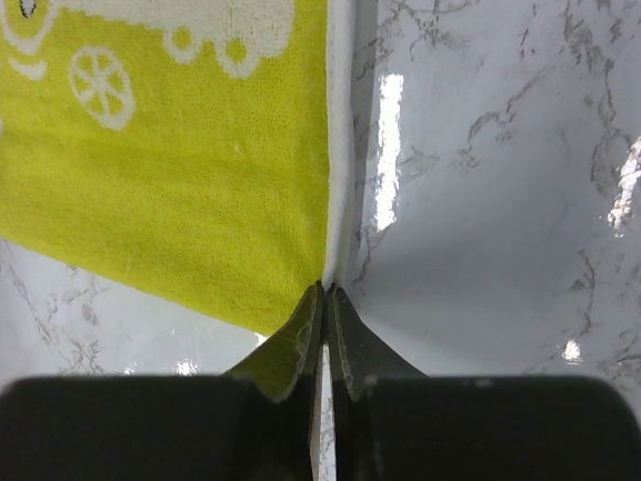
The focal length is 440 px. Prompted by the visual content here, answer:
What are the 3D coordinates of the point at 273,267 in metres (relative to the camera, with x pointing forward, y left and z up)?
(0.153, 0.016, -0.009)

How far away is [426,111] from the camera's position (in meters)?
0.117

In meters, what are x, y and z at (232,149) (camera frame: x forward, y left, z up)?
(0.144, 0.029, 0.030)

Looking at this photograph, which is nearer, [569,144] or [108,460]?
[108,460]

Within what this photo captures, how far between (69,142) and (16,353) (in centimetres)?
20.9

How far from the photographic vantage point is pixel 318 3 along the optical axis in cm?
11.6

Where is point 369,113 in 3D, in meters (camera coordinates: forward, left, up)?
(0.124, -0.014, 0.036)

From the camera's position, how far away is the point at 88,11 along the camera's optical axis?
0.152m

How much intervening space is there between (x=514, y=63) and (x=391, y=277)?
0.231 ft

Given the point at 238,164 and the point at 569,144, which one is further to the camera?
the point at 238,164

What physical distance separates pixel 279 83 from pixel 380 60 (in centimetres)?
3.0

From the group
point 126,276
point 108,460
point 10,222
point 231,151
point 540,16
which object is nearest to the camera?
point 108,460

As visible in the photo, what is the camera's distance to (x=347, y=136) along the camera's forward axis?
0.415 ft

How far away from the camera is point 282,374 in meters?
0.077

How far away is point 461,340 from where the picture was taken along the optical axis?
0.445 ft

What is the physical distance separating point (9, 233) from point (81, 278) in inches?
1.60

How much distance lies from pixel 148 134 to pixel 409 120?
9.6cm

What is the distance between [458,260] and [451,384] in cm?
9.8

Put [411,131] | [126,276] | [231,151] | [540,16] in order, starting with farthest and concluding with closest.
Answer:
[126,276] → [231,151] → [411,131] → [540,16]

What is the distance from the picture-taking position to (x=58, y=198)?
197 mm

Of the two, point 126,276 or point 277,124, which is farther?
point 126,276

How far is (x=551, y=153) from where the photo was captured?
105 mm

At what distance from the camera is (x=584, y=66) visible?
3.78 inches
